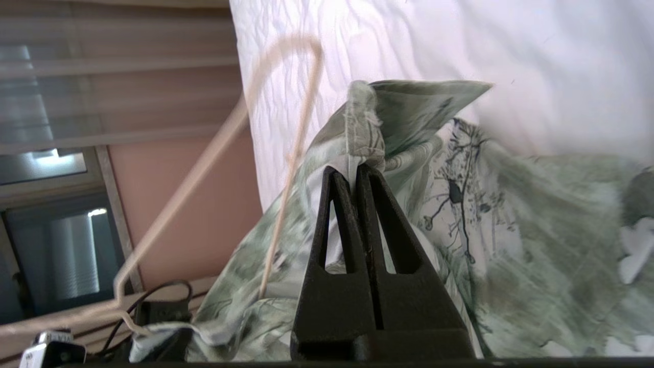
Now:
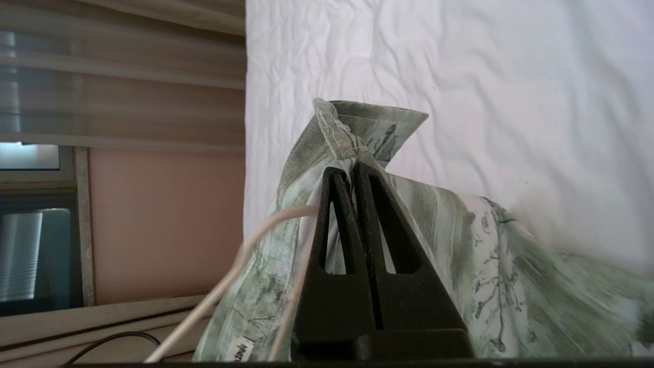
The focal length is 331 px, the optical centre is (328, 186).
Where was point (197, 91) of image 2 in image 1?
[199, 72]
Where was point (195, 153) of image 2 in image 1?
[209, 135]
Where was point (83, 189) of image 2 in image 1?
[112, 187]
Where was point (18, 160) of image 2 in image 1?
[48, 168]
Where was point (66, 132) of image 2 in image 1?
[84, 133]
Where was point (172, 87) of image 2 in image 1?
[174, 73]
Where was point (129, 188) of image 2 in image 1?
[153, 179]
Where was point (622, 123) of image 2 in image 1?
out of view
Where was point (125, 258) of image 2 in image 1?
[163, 245]
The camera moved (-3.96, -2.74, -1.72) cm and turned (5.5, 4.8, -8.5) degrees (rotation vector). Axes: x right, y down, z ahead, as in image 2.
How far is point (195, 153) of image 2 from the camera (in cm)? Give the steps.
Same point in image 1: (209, 135)
Lens distortion: small
With the camera's turn undone = (209, 135) rotated by (-5.5, -4.8, 8.5) degrees = (185, 147)
Shift in x = 185 − 195 = -10 px
Pixels from centre = 185 − 328 = -143 px
Depth = (focal length × move right − pixels from centre × move ahead) ÷ shift = (331 × (-3.96) − (-143) × (-1.72)) ÷ (-10) = (-1310.76 − 245.96) ÷ (-10) = -1556.72 ÷ (-10) = 155.7 cm
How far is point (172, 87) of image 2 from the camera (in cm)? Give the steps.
Same point in image 1: (174, 73)
Lens distortion: small
With the camera's turn undone = (174, 73) rotated by (-5.5, -4.8, 8.5) degrees = (161, 80)
Shift in x = 161 − 172 = -11 px
Pixels from centre = 161 − 328 = -167 px
Depth = (focal length × move right − pixels from centre × move ahead) ÷ shift = (331 × (-3.96) − (-167) × (-1.72)) ÷ (-11) = (-1310.76 − 287.24) ÷ (-11) = -1598 ÷ (-11) = 145.3 cm
